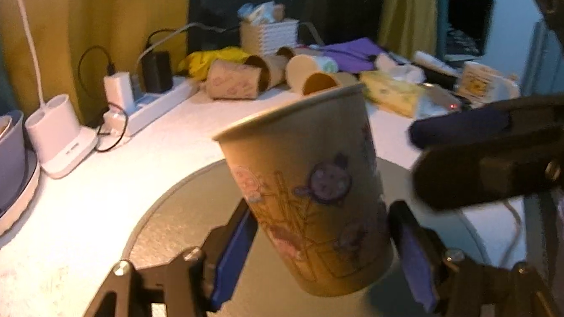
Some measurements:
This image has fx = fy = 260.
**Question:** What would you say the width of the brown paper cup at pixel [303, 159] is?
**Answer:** Approximately 5.2cm.

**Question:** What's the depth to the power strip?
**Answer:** Approximately 33.0cm.

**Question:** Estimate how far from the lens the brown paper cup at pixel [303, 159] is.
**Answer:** Approximately 8.4cm.

